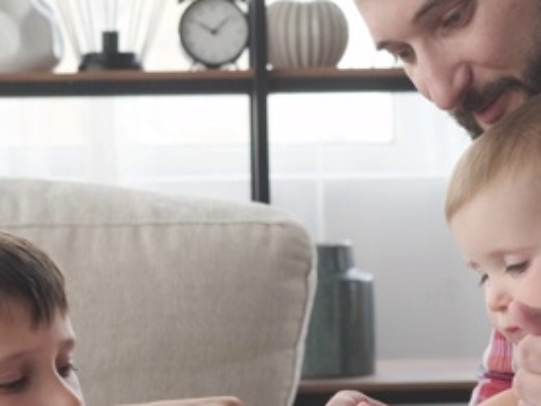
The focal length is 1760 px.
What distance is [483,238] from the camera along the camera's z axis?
55.7 inches

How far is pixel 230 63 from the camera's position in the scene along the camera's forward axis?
11.3 ft

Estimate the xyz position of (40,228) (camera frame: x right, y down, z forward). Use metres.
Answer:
(-0.31, 0.03, 2.37)

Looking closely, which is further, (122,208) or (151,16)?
(151,16)

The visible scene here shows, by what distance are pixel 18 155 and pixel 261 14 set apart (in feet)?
2.37

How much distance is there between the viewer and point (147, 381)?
2.33 metres

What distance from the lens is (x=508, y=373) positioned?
5.47 feet

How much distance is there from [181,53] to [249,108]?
0.25m

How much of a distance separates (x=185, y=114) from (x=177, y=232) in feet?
4.83

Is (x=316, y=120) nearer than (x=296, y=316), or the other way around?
(x=296, y=316)

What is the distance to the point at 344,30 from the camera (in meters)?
3.42

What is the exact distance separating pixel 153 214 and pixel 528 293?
108 cm

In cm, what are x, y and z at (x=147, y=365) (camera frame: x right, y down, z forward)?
(-16, 21, 233)

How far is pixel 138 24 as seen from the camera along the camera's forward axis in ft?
11.5

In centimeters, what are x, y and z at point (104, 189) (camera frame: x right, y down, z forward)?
(-23, -2, 244)

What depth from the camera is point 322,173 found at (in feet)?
12.6

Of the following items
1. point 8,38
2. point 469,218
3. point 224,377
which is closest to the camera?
point 469,218

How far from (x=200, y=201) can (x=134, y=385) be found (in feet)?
0.92

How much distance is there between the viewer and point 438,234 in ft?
12.7

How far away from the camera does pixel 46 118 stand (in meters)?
3.78

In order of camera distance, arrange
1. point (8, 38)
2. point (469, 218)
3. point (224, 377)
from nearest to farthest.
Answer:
point (469, 218) < point (224, 377) < point (8, 38)

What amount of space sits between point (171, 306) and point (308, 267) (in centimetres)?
20

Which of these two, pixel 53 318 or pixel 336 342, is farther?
pixel 336 342
